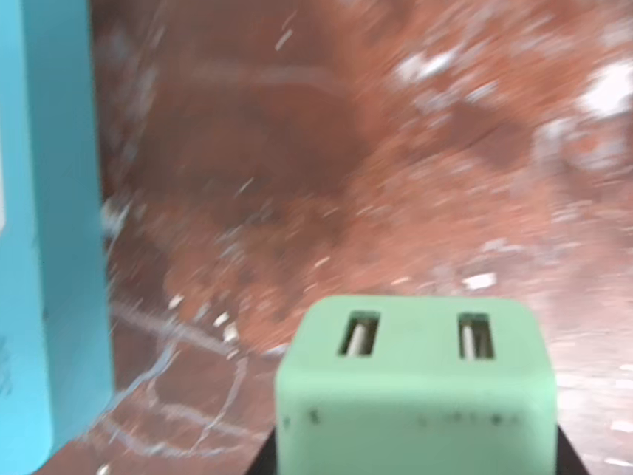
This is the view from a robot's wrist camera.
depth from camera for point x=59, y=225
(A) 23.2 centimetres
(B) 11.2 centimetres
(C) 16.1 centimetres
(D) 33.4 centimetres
C
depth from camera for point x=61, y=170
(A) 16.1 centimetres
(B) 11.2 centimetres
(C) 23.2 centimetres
A
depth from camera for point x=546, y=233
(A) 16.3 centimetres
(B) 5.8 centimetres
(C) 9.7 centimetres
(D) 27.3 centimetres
A
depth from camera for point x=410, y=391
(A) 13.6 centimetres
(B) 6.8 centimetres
B
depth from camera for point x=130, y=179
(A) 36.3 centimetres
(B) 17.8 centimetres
B
